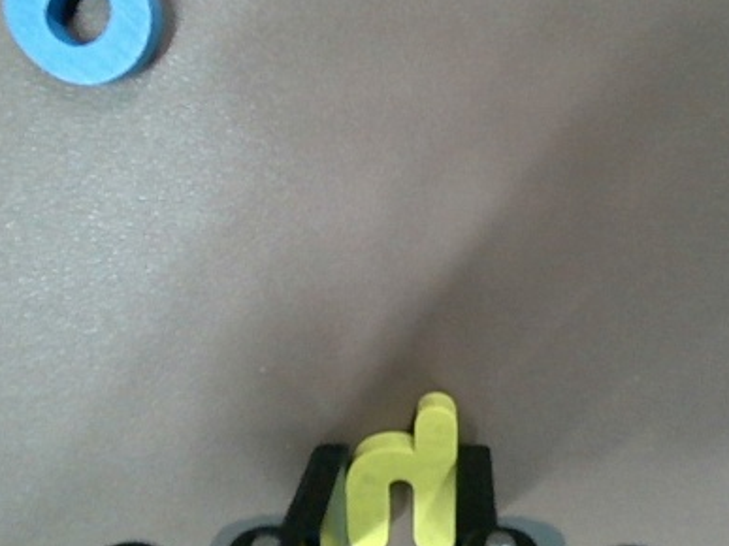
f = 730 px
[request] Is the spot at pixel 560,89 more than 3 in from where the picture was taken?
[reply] Yes.
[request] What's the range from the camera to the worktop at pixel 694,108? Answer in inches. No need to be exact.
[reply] 5
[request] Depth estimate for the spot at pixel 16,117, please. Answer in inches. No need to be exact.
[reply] 6
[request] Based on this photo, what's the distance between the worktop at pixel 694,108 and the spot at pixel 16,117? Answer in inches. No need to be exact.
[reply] 5
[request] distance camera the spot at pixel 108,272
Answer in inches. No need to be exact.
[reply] 6
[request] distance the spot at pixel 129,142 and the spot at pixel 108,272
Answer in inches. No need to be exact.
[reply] 1
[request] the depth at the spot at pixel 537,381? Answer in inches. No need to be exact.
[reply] 6
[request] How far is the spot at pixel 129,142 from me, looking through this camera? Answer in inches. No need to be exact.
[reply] 6
